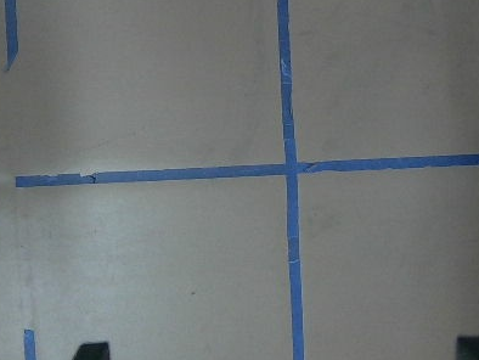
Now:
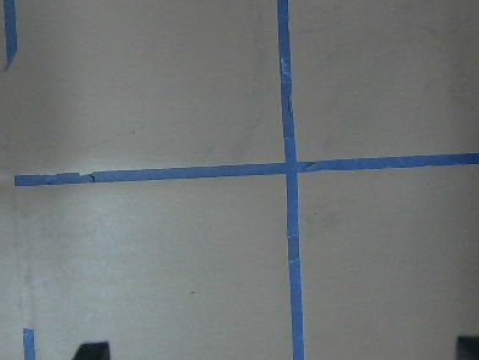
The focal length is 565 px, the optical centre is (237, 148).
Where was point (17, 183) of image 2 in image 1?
[18, 184]
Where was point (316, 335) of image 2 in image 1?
[316, 335]
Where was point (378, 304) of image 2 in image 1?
[378, 305]
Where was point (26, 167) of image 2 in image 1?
[26, 168]
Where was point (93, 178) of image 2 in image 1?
[93, 179]
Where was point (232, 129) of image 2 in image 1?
[232, 130]
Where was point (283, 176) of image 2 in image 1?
[283, 178]
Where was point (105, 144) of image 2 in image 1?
[105, 145]
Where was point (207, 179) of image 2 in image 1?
[207, 180]
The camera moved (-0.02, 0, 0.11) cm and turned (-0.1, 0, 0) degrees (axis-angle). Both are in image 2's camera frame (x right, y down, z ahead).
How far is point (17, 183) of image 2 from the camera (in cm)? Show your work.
Same point in image 1: (18, 184)
Lens distortion: small
Corrected for the turn = (18, 184) rotated by (0.1, 0, 0) degrees = (18, 183)
Disparity in x = 18 - 17 = 1 px, too small to triangulate
Estimated depth: about 51.2 cm
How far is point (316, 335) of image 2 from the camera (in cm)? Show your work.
Same point in image 1: (316, 335)
Lens distortion: small
Corrected for the turn = (316, 335) rotated by (0.1, 0, 0) degrees = (316, 334)
Disparity in y = 334 - 335 = -1 px, too small to triangulate
Estimated depth: about 51.5 cm
